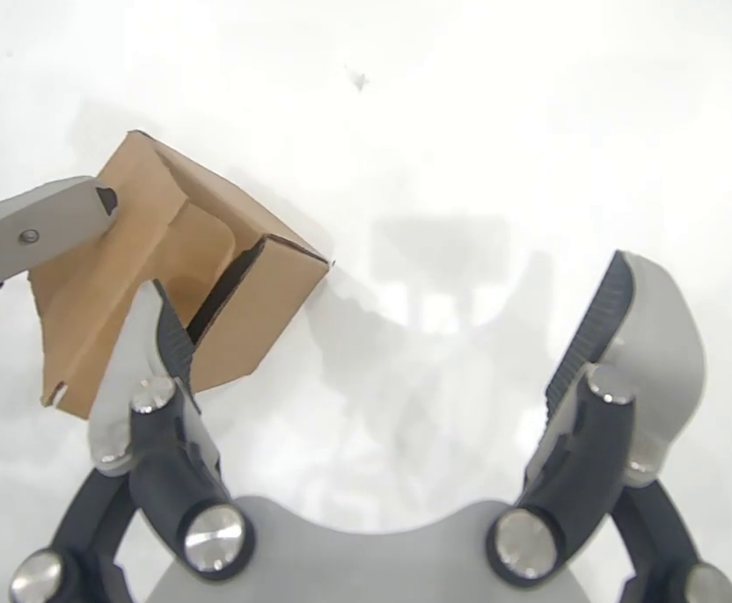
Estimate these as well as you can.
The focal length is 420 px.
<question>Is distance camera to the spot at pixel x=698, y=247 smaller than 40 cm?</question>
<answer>yes</answer>
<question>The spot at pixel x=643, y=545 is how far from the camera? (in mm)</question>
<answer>80 mm</answer>
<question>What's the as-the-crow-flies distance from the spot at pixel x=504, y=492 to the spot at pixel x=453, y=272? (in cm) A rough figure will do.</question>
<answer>11 cm</answer>
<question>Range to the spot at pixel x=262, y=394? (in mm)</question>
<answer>236 mm</answer>
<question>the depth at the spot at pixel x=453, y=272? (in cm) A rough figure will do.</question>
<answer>22 cm</answer>
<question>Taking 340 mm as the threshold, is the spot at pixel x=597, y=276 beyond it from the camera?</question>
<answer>no</answer>
